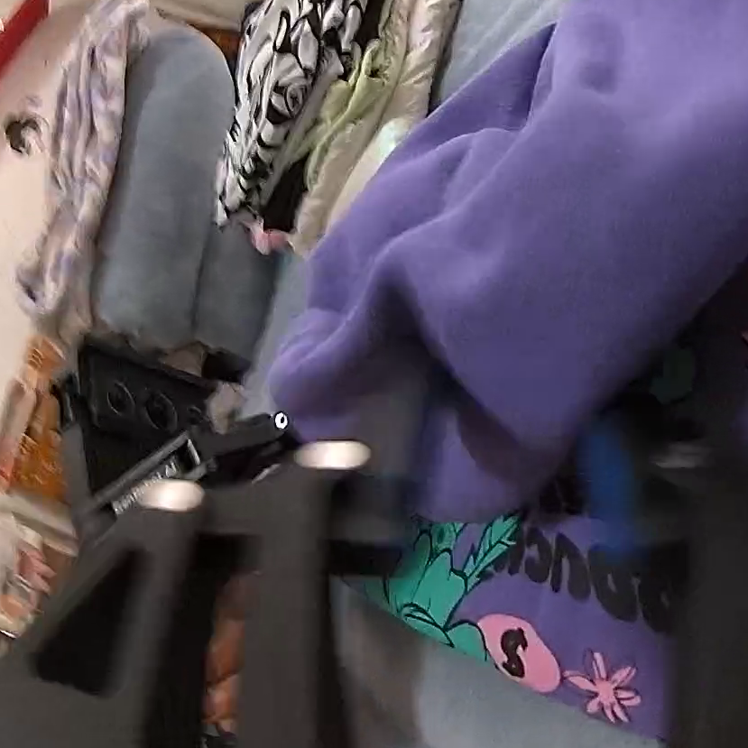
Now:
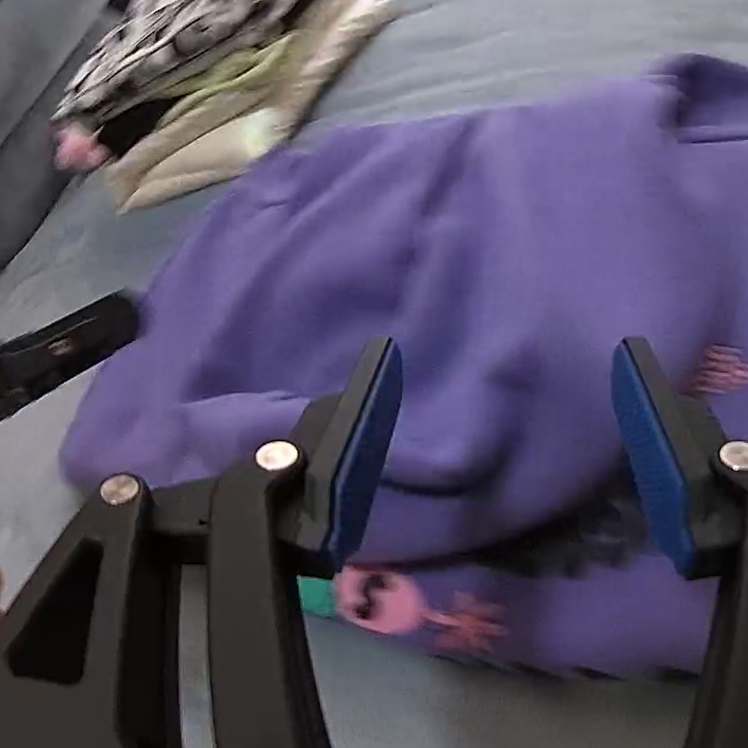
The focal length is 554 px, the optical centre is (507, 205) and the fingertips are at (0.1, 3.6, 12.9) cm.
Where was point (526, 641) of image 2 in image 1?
[659, 711]
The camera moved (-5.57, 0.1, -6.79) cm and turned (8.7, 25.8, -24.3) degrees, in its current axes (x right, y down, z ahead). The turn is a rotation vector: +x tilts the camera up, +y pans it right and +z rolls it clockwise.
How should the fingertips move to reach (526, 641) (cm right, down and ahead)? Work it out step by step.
Match in image 1: (659, 711)
Lens distortion: too large to triangulate
Depth ≈ 12.9 cm
Right of the camera ≈ 0.6 cm
Down from the camera ≈ 13.1 cm
From the fingertips = (right, down, depth) - fingertips = (0.6, 13.1, 12.9) - (0.1, 3.6, 12.9) = (0.5, 9.5, 0.0) cm
Would the fingertips close on that exact spot? no
